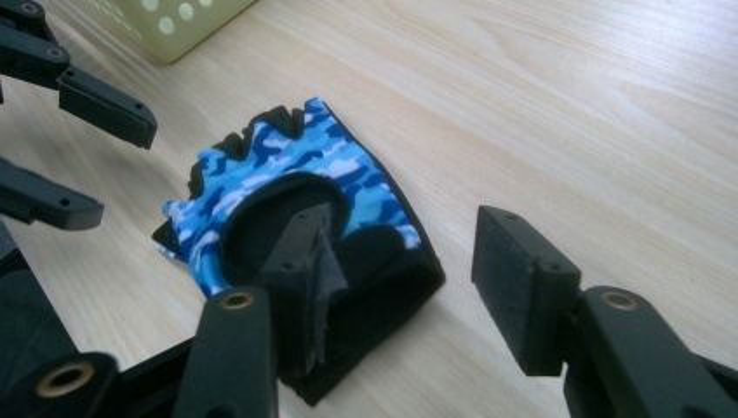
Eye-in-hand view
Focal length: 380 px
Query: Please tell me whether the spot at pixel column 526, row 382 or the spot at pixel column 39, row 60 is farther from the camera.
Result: spot at pixel column 39, row 60
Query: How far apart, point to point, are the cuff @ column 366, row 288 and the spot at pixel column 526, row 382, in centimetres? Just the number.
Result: 6.4
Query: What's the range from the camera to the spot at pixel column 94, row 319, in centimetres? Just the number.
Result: 16.5
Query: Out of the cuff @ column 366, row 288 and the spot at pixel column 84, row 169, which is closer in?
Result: cuff @ column 366, row 288
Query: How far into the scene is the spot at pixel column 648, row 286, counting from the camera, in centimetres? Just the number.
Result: 13.9
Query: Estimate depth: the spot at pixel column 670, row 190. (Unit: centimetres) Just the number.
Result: 15.5
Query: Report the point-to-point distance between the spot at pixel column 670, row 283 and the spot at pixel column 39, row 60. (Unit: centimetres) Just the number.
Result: 26.4
